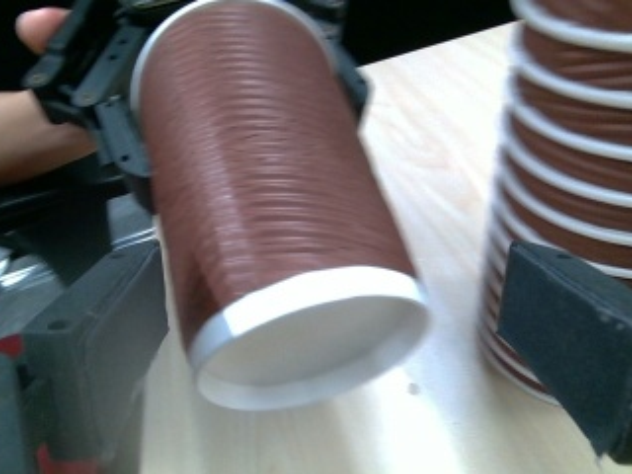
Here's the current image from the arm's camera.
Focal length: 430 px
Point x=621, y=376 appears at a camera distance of 7.0 centimeters.
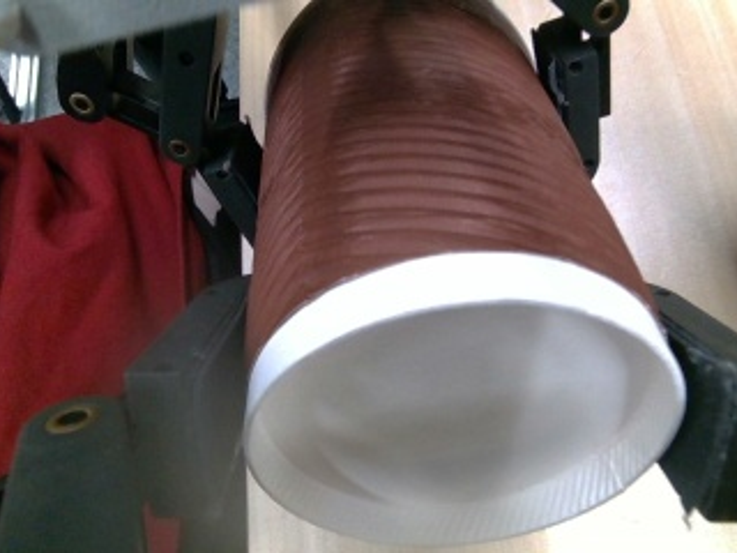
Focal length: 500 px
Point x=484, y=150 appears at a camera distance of 6.8 centimeters.
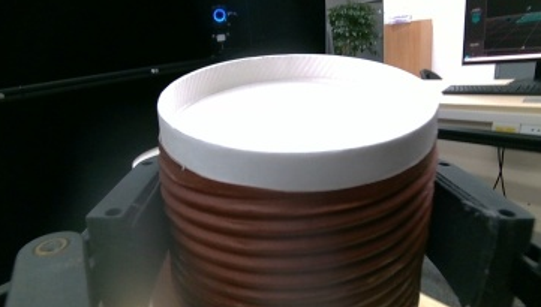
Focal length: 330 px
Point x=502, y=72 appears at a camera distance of 291.3 centimeters.
